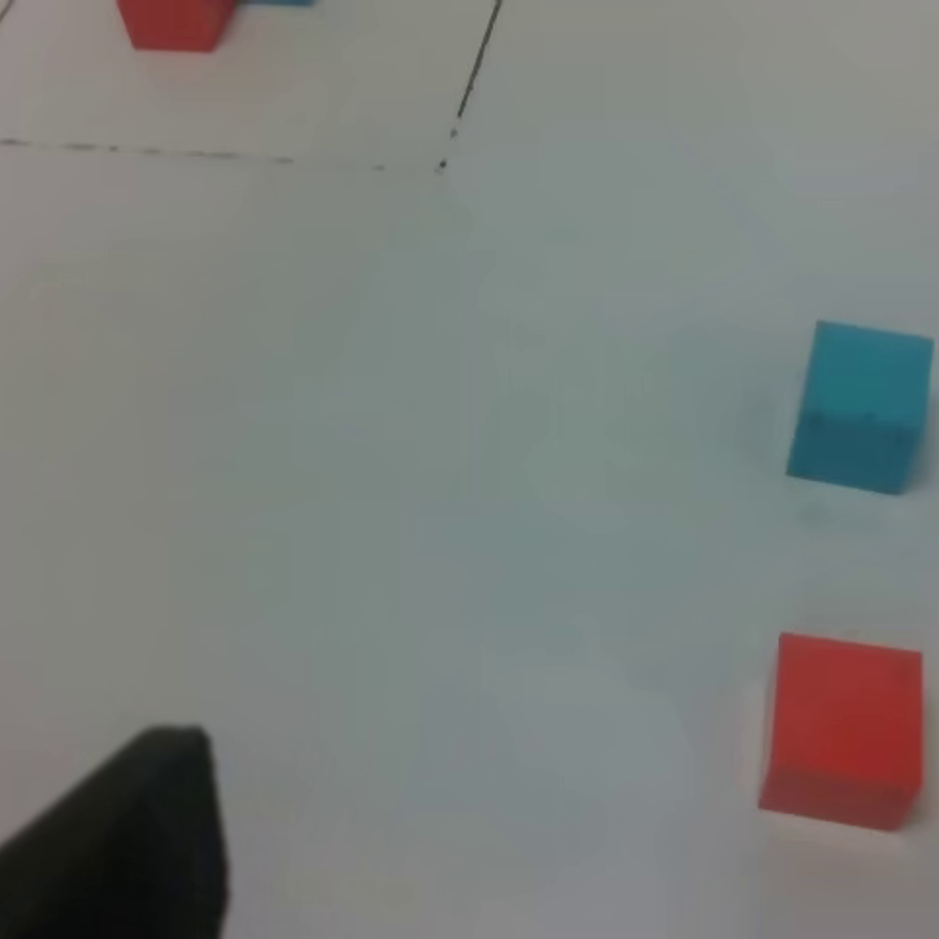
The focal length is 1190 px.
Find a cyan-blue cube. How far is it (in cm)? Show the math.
Pixel: (861, 405)
Opposite edges: (850, 485), (878, 331)
Size in the image = √((878 - 850)² + (485 - 331)²) = 157 px
True size ≈ 5.3 cm
Depth = focal length × true size / size in the image = 1190 × 5.3 / 157 = 40.2 cm
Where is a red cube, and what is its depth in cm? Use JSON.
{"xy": [844, 728], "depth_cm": 32.5}
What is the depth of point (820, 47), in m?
0.562
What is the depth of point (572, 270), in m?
0.481
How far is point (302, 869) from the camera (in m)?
0.341
